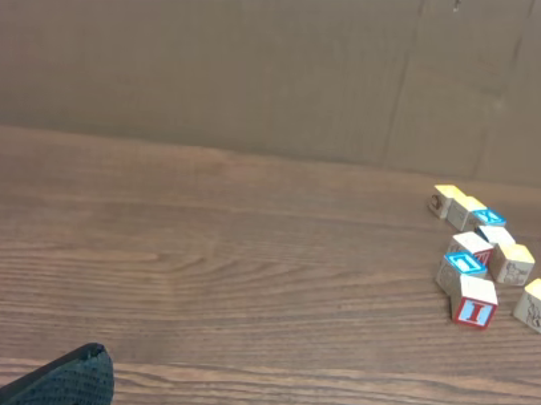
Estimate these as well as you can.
Of right or left, which half of the picture contains the blue-bordered block near x=488, y=217? -> right
Looking from the bottom of the picture upward, is the blue-bordered block near x=488, y=217 seen earlier than the picture-faced block near x=473, y=303? -> no
